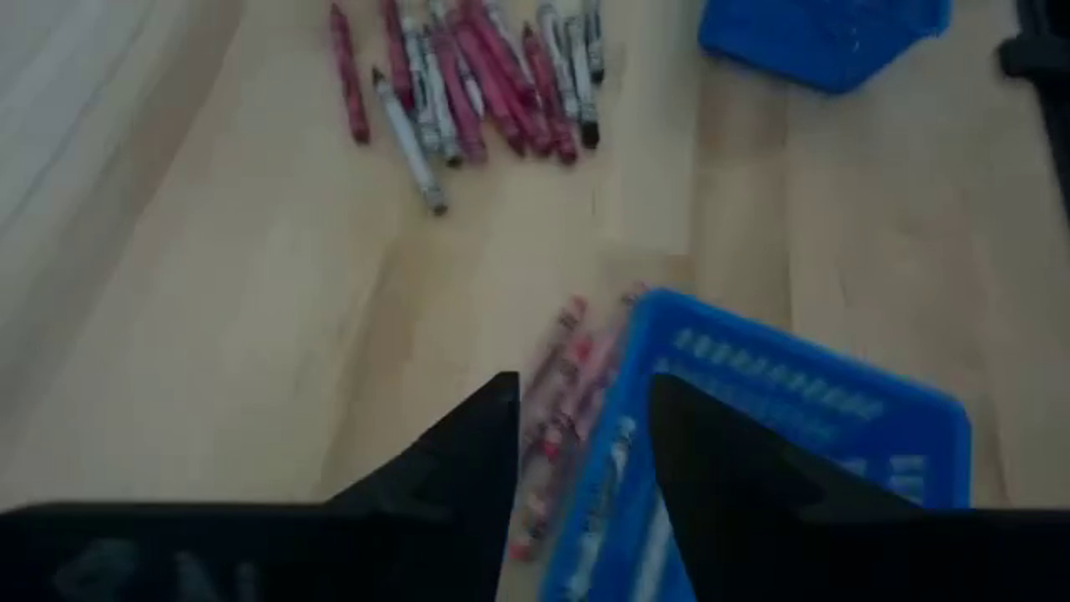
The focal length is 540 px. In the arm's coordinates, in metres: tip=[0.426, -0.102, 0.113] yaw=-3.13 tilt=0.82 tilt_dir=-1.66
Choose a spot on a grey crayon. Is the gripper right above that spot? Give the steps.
Grey crayon: at (395, 114)
Where the gripper would land: (537, 482)
Gap right in the picture ≈ -0.071 m
Gap up in the picture ≈ 0.168 m
Picture right, in the arm's axes = (cos(yaw), sin(yaw)) = (cos(-3.13), sin(-3.13)) = (-1.000, -0.012)
Picture up, in the arm's axes = (-sin(yaw), cos(yaw)) = (0.012, -1.000)
Move = gap right × picture right + gap up × picture up = -0.071 × (-1.000, -0.012) + 0.168 × (0.012, -1.000) = (0.073, -0.167) m
Target = tip + move = (0.426, -0.102) + (0.073, -0.167) = (0.499, -0.269) m
Length of the move = √(0.073² + (-0.167)²) = 0.182 m
Lined up (within 0.02 m)? 0.182 ≥ 0.02, so no
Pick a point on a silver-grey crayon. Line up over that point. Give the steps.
Silver-grey crayon: at (562, 82)
Where the gripper would land: (537, 482)
Gap right in the picture ≈ 0.011 m
Gap up in the picture ≈ 0.195 m
Picture right, in the arm's axes = (cos(yaw), sin(yaw)) = (cos(-3.13), sin(-3.13)) = (-1.000, -0.012)
Picture up, in the arm's axes = (-sin(yaw), cos(yaw)) = (0.012, -1.000)
Move = gap right × picture right + gap up × picture up = 0.011 × (-1.000, -0.012) + 0.195 × (0.012, -1.000) = (-0.009, -0.195) m
Target = tip + move = (0.426, -0.102) + (-0.009, -0.195) = (0.417, -0.297) m
Length of the move = √((-0.009)² + (-0.195)²) = 0.195 m
Lined up before the move (within 0.02 m)? 0.195 ≥ 0.02, so no
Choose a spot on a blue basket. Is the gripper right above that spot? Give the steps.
Blue basket: at (823, 42)
Where the gripper would land: (537, 482)
Gap right in the picture ≈ 0.139 m
Gap up in the picture ≈ 0.207 m
Picture right, in the arm's axes = (cos(yaw), sin(yaw)) = (cos(-3.13), sin(-3.13)) = (-1.000, -0.012)
Picture up, in the arm's axes = (-sin(yaw), cos(yaw)) = (0.012, -1.000)
Move = gap right × picture right + gap up × picture up = 0.139 × (-1.000, -0.012) + 0.207 × (0.012, -1.000) = (-0.137, -0.209) m
Target = tip + move = (0.426, -0.102) + (-0.137, -0.209) = (0.289, -0.311) m
Length of the move = √((-0.137)² + (-0.209)²) = 0.250 m
Lined up (within 0.02 m)? 0.250 ≥ 0.02, so no
